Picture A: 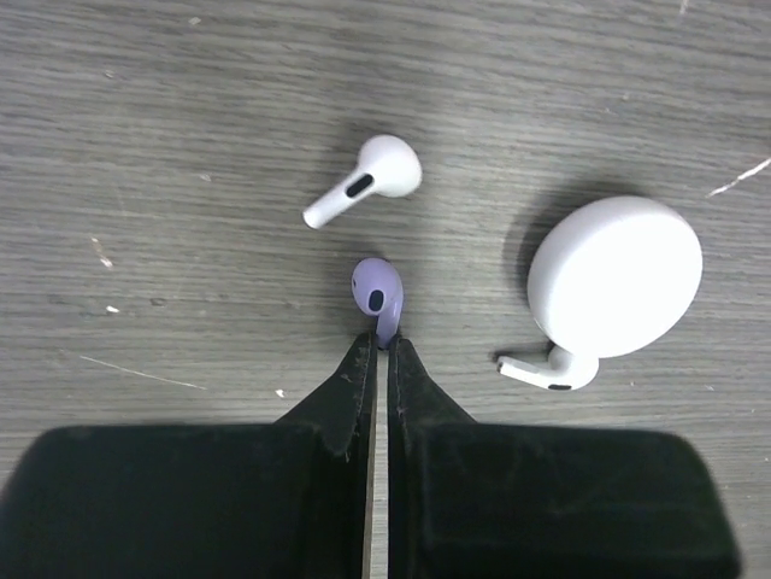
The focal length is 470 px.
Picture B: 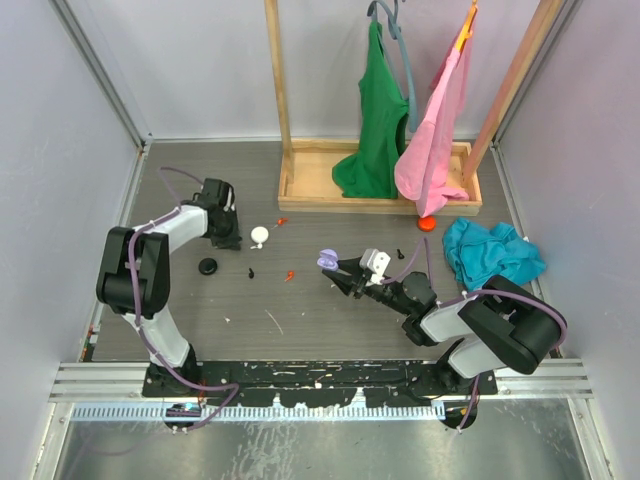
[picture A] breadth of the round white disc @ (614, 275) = 48 mm
